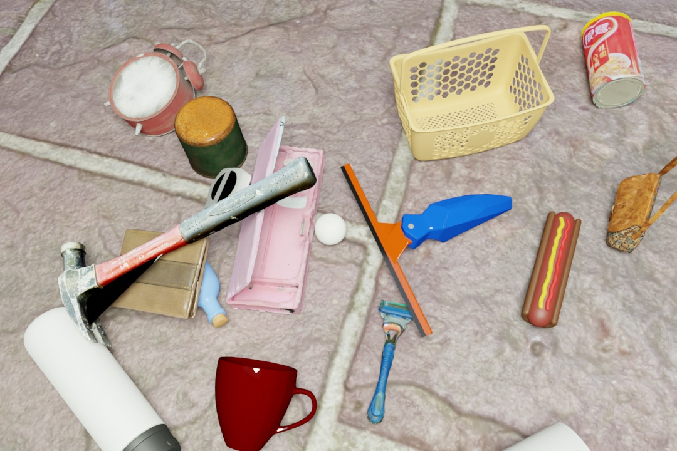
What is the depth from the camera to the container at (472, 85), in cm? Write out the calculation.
Edge pixels: (397, 111), (545, 78)
True size across the view ≈ 19.5 cm
Size in the image = √((545 - 397)² + (111 - 78)²) = 152 px
Focal length ≈ 580 px
Distance = focal length · true size / size in the image = 580 · 19.5 / 152 = 74.4 cm
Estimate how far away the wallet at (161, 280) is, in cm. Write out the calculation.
Edge pixels: (120, 250), (205, 263)
True size across the view ≈ 10.1 cm
Size in the image = √((205 - 120)² + (263 - 250)²) = 86 px
Distance = focal length · true size / size in the image = 580 · 10.1 / 86 = 68.1 cm
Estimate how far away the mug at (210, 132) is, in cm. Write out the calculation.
Edge pixels: (195, 98), (224, 169)
True size across the view ≈ 10.4 cm
Size in the image = √((224 - 195)² + (169 - 98)²) = 77 px
Distance = focal length · true size / size in the image = 580 · 10.4 / 77 = 78.3 cm
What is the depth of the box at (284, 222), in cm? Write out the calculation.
Edge pixels: (284, 117), (245, 309)
True size across the view ≈ 24.2 cm
Size in the image = √((284 - 245)² + (309 - 117)²) = 196 px
Distance = focal length · true size / size in the image = 580 · 24.2 / 196 = 71.6 cm
